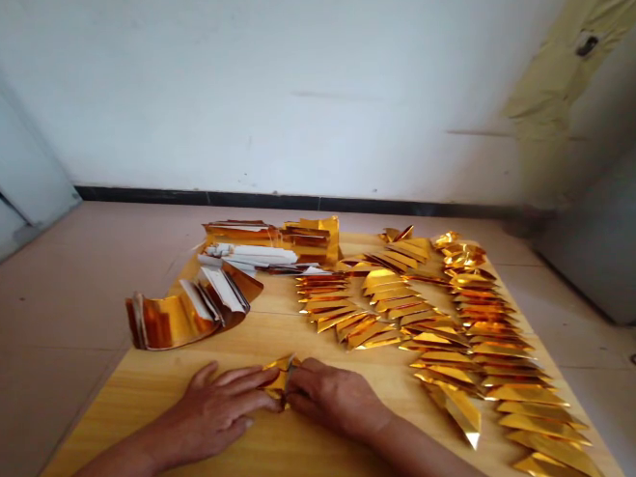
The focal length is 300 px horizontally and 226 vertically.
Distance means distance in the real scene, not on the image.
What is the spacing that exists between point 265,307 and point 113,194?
1630 mm

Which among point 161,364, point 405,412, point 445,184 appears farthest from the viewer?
point 445,184

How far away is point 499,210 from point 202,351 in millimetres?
1851

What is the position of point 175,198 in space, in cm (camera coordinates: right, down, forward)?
(-79.6, -29.1, 168.9)

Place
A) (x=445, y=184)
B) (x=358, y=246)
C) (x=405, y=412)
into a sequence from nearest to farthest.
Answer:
(x=405, y=412)
(x=358, y=246)
(x=445, y=184)

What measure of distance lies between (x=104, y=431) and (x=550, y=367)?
0.572m

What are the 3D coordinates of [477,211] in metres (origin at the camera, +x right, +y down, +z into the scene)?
(0.920, -0.204, 1.815)

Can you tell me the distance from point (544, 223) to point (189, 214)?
78.59 inches

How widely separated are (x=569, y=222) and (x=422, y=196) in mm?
655

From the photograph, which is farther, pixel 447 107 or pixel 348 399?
pixel 447 107

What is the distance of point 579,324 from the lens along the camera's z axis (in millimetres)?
1161

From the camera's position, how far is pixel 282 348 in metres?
0.417

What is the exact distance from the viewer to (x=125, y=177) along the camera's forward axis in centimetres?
157.9

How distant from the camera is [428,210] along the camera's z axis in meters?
1.896

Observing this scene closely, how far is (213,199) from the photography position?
1741 mm

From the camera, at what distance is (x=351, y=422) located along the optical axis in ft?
0.935

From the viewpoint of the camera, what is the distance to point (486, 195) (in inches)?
66.68

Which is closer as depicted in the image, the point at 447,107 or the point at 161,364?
the point at 161,364

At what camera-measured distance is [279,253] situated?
51.5 cm

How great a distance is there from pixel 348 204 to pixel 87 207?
1456mm

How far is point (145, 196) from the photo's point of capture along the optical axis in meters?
1.682

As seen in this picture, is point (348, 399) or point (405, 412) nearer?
point (348, 399)

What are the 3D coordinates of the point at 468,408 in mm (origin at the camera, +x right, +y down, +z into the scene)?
(181, 272, 354)
